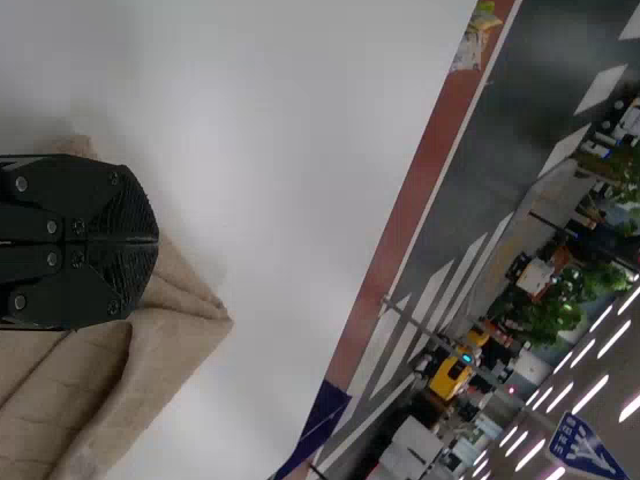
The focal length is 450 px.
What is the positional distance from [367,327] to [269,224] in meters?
3.712

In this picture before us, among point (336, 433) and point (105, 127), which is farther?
point (336, 433)

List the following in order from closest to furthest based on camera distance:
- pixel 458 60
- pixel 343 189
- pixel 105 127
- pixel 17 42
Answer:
pixel 17 42 < pixel 105 127 < pixel 343 189 < pixel 458 60

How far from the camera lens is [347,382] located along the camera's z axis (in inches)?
181.39

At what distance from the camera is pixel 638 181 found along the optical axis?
767.5 cm

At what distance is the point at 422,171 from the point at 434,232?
110.9 centimetres

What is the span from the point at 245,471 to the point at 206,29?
714 millimetres

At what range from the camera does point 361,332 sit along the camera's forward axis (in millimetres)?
3967

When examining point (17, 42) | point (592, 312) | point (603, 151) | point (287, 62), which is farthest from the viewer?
point (592, 312)

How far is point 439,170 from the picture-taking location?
3.145 metres

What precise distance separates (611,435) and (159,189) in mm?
7501

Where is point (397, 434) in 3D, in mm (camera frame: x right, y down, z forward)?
(1417, 3573, 8309)

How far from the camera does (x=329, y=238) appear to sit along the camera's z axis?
0.502 m

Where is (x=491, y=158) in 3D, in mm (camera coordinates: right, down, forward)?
(1501, -712, 3987)

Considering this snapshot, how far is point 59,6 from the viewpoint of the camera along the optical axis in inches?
7.41

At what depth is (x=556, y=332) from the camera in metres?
9.968

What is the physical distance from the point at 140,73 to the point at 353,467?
8936mm

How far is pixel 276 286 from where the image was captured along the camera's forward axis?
0.474 meters

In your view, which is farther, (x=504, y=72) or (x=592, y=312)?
(x=592, y=312)

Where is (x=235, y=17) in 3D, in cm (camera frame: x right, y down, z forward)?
(-4.8, -12.7, 25.7)

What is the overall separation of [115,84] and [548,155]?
6549mm

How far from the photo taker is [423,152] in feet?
9.058

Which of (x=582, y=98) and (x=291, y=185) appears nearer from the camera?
(x=291, y=185)
